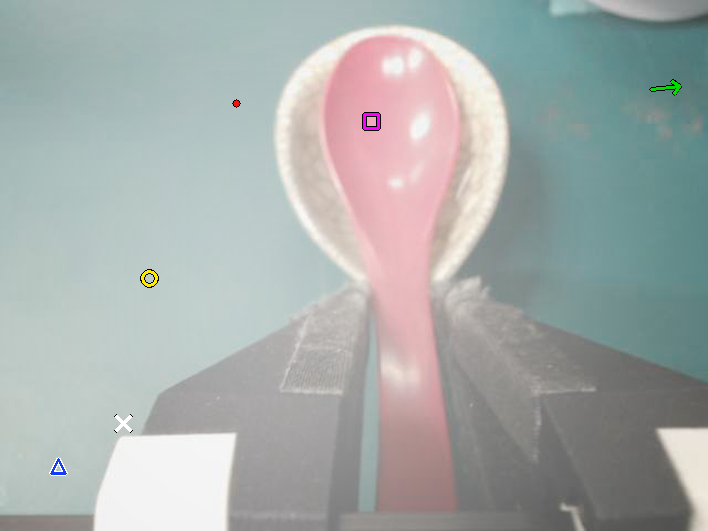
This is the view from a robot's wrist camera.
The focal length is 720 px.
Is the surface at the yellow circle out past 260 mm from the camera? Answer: No.
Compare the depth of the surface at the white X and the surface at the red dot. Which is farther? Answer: The surface at the red dot, by depth.
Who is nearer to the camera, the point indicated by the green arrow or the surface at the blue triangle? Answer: The surface at the blue triangle, by the look of it.
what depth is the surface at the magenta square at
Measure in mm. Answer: I'd say 195 mm.
